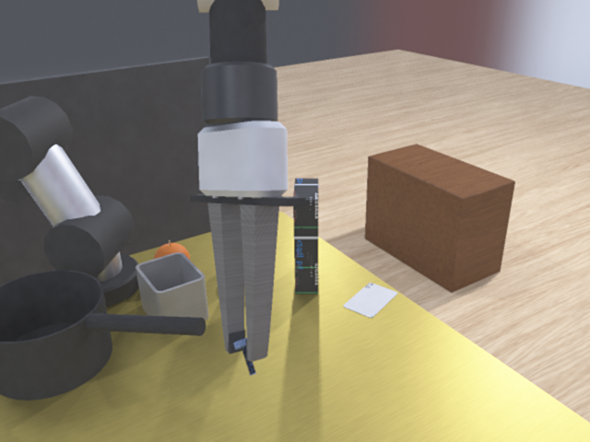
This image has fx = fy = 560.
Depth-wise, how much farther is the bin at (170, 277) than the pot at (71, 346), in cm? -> 20.3 centimetres
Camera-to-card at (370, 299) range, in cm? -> 91.8 centimetres
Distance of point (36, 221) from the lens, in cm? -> 129.1 centimetres
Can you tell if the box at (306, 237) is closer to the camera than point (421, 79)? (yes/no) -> yes
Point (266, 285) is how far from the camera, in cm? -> 42.2 centimetres
